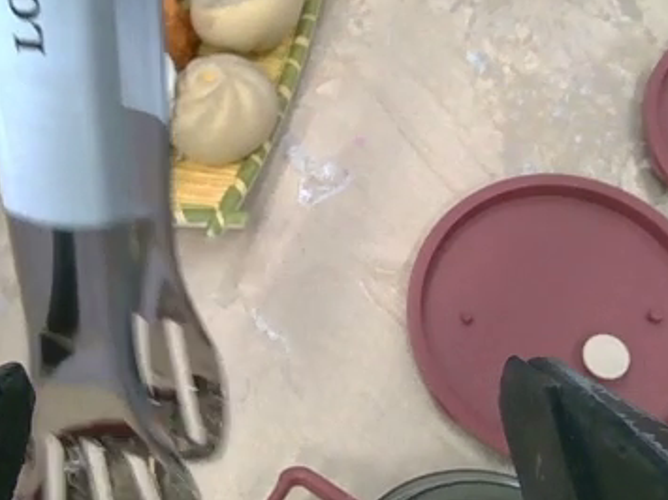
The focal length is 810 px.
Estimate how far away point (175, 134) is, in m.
0.390
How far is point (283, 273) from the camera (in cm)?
39.4
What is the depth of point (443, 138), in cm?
42.5
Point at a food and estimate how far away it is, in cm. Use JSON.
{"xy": [226, 102], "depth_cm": 38.3}
